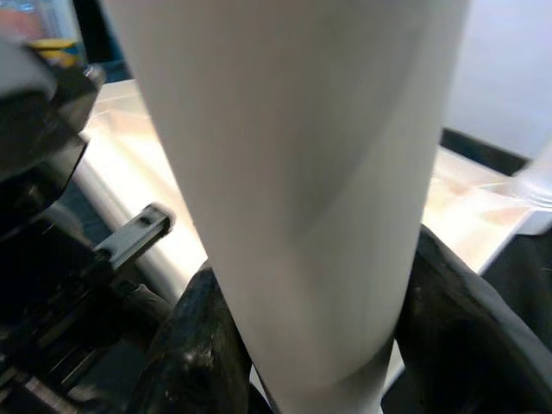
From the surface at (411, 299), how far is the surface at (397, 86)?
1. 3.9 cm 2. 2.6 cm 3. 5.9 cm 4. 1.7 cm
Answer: 1
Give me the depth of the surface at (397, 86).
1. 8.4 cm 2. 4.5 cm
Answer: 2
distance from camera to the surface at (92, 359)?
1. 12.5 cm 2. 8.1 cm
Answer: 1
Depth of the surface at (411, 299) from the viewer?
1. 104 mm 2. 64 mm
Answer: 2
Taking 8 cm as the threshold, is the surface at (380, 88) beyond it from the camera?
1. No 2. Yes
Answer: 1
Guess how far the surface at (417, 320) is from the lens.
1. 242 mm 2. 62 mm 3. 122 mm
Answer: 2
